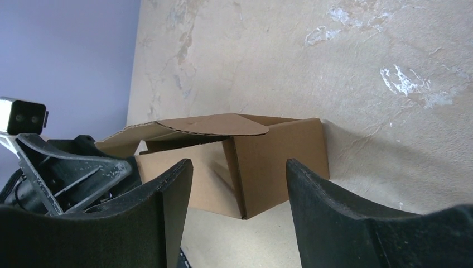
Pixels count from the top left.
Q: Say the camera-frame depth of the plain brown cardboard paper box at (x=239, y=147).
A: 14.1 centimeters
